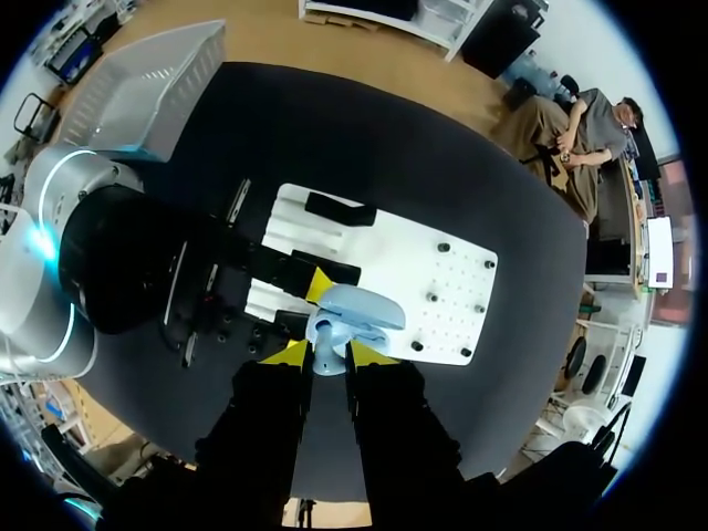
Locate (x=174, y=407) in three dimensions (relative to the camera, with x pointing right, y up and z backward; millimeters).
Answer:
(-240, -217, -224)

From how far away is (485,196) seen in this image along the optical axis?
27.9cm

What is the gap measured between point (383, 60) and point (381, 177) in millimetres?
1419

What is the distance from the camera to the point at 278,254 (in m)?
0.132

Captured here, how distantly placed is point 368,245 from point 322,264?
5.9cm

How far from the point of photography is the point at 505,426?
0.278 m

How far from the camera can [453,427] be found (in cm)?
26.7

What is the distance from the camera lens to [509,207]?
0.284 metres

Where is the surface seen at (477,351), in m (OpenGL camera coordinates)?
(0.196, -0.131, -0.271)

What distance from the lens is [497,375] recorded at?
0.276 m

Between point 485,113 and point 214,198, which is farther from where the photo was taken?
point 485,113

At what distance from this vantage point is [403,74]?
3.496 ft

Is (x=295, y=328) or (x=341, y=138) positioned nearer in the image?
(x=295, y=328)

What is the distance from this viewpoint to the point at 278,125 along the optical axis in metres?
0.251

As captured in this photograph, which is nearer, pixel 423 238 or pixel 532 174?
pixel 423 238

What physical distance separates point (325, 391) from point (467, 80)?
6.325 ft

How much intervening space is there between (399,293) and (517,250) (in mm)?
212

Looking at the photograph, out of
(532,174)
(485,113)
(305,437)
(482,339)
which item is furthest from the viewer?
(485,113)

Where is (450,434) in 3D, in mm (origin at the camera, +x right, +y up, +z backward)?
(180, -284, -267)

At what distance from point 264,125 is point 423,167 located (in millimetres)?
207

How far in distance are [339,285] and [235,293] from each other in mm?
168

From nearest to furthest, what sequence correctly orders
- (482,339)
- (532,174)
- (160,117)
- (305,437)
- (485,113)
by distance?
(160,117) → (305,437) → (482,339) → (532,174) → (485,113)

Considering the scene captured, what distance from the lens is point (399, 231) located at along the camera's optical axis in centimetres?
25.8
